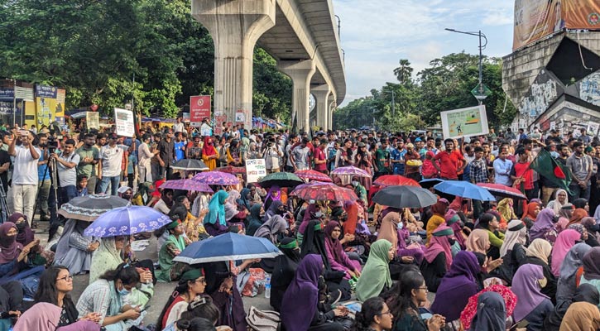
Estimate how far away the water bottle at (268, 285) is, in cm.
642.4
